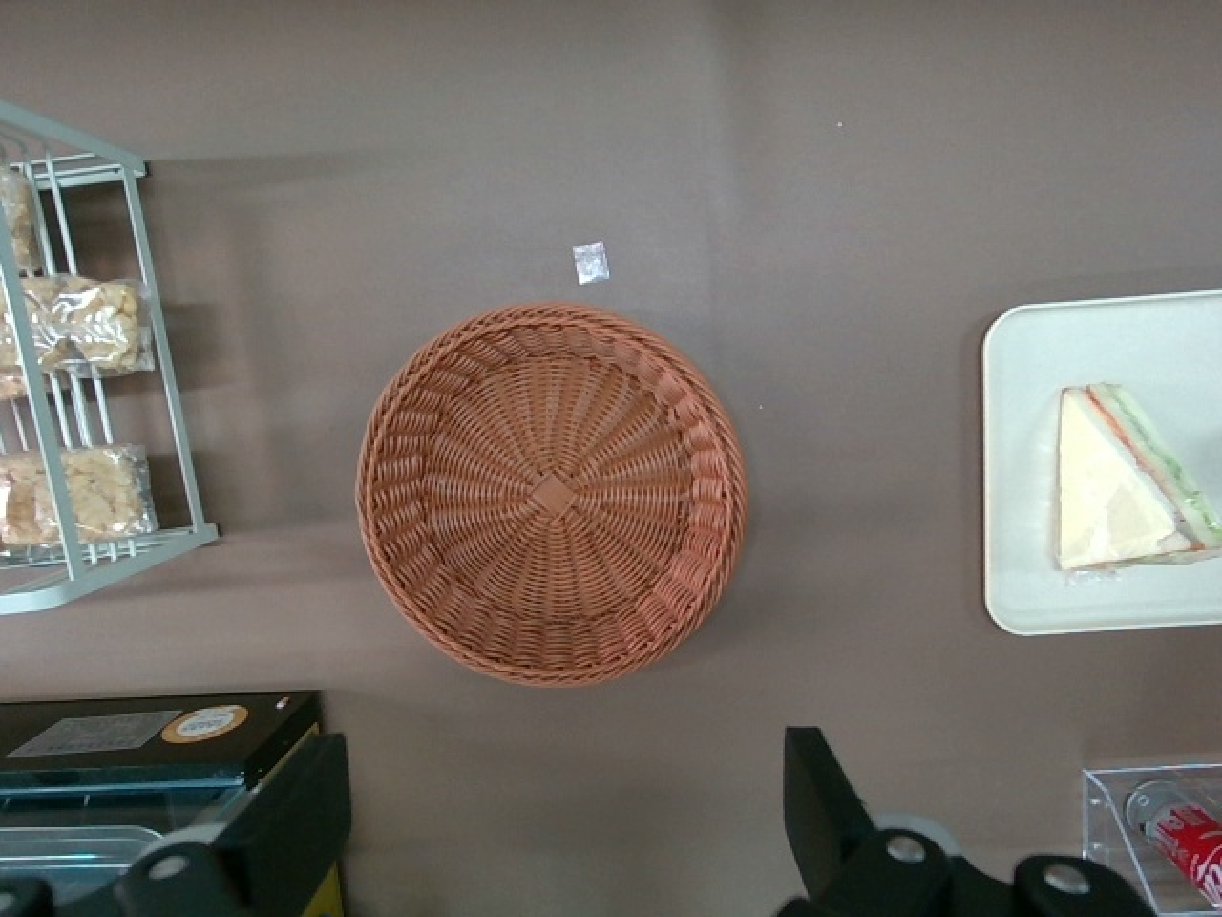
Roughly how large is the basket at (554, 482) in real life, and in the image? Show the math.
Physical size ≈ 29.3 cm
Edge pixels: (358, 494), (745, 494)
Size in the image = 745 - 358 = 387 px
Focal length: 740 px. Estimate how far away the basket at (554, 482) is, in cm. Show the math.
Distance = focal length * physical size / size in the image = 740 * 29.3 / 387 = 56.0 cm
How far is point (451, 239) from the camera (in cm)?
59.0
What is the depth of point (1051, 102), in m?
0.552
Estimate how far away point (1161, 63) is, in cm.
54.5
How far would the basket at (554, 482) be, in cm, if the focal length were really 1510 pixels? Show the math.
Distance = focal length * physical size / size in the image = 1510 * 29.3 / 387 = 114.3 cm
